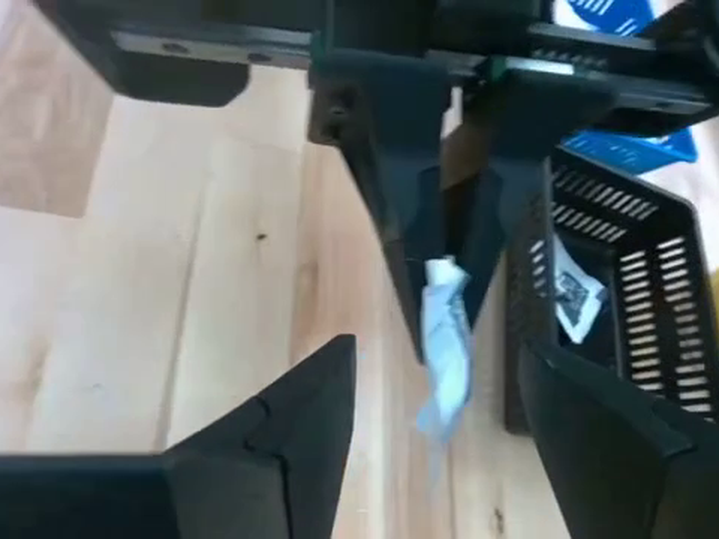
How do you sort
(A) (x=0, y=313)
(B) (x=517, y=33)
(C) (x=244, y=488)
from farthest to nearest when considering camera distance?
1. (A) (x=0, y=313)
2. (B) (x=517, y=33)
3. (C) (x=244, y=488)

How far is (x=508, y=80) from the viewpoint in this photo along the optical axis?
0.107 meters

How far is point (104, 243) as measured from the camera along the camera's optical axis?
0.661 feet

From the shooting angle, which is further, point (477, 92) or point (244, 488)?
point (477, 92)

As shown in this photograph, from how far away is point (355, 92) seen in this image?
0.105 metres

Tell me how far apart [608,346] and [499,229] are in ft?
0.649

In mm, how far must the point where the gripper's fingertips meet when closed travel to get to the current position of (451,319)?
10

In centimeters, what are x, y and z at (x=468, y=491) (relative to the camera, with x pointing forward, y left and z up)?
(21.7, -5.0, -10.1)

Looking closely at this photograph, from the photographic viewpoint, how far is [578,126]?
117mm

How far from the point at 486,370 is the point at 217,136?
6.88 inches

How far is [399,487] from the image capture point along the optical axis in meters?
0.207

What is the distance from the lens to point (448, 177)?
0.134 meters

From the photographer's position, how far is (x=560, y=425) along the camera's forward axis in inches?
3.26

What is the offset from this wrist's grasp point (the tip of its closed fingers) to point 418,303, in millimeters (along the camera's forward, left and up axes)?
(12, 3, 11)

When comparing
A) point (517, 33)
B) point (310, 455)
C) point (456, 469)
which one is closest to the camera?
point (310, 455)

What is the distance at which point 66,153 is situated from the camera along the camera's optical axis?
8.22 inches

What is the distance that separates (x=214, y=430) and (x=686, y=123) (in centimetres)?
15.3

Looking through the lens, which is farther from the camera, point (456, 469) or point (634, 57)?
point (456, 469)

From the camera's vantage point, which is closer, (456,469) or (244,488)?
(244,488)

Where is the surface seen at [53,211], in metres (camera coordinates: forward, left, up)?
(0.199, 0.120, 0.023)

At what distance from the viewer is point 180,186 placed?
0.221m

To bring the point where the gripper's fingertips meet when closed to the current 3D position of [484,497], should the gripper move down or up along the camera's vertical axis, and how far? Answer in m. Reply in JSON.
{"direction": "down", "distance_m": 0.086}

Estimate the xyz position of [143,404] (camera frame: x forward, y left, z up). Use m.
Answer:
(0.185, 0.080, -0.050)

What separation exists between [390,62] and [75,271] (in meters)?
0.155

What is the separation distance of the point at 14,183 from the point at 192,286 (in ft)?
0.254

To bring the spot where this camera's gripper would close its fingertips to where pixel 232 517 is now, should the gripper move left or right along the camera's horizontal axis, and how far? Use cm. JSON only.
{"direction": "left", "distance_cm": 3.0}
